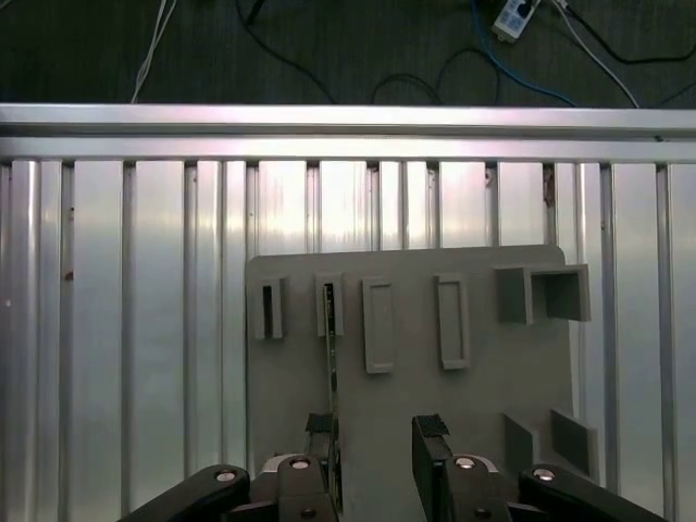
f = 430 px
Compute the norm of the vector from the point at (246, 259) to the point at (239, 491). Answer in cm. Answer: 19.6 cm
Which object, the grey slotted holder block located at (479, 381) or the point at (348, 37), has more distance to the camera? Answer: the point at (348, 37)
How far from the camera would you say the point at (532, 345) is? Answer in cm. Answer: 27.8 cm
What depth does the camera see the point at (246, 259) at? Answer in cm. Answer: 28.4 cm
Is the point at (42, 24) or is the point at (202, 444) the farther one from the camera? Answer: the point at (42, 24)
Compared with the point at (78, 21), is the point at (239, 491) closer to the camera? Answer: yes
How far are the point at (78, 21) and the grey slotted holder block located at (479, 381) from each other? Answer in cm. Answer: 134.5 cm
